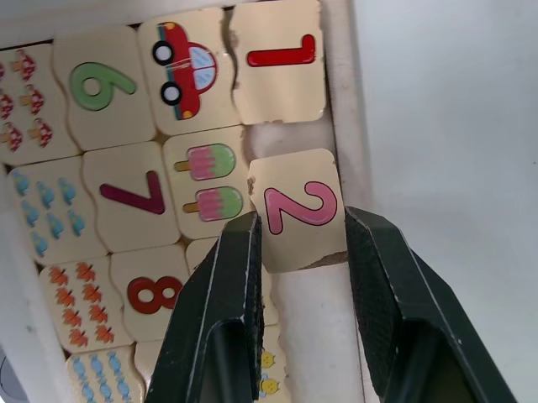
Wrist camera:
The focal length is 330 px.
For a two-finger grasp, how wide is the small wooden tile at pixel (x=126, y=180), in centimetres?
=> about 2.6 cm
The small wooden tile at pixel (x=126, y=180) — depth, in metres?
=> about 0.110 m
